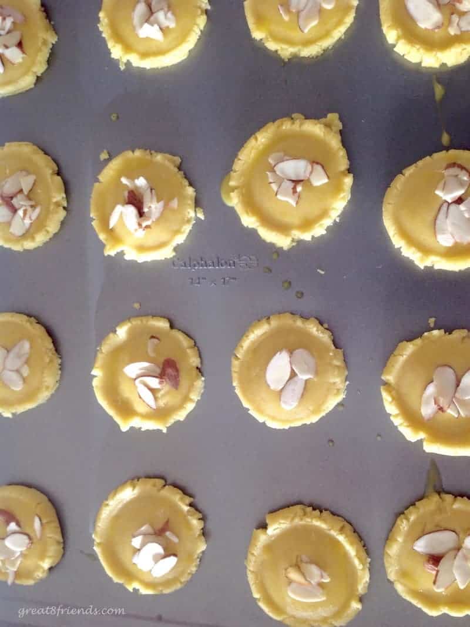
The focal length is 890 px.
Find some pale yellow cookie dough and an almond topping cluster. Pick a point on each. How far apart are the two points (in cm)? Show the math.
Pale yellow cookie dough: pixel (312, 197), depth ≈ 40.2 cm
Almond topping cluster: pixel (139, 207), depth ≈ 41.4 cm
Offset across the image ≈ 7.9 cm
Depth offset = 41.4 - 40.2 = 1.2 cm
Total distance = √(offset across the image² + depth offset²) = √(7.9² + 1.2²) = 8.0 cm
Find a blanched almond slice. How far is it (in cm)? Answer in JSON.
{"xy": [444, 386], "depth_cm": 38.8}
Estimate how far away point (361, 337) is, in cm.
40.1
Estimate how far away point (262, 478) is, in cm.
40.8
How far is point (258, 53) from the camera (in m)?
0.412
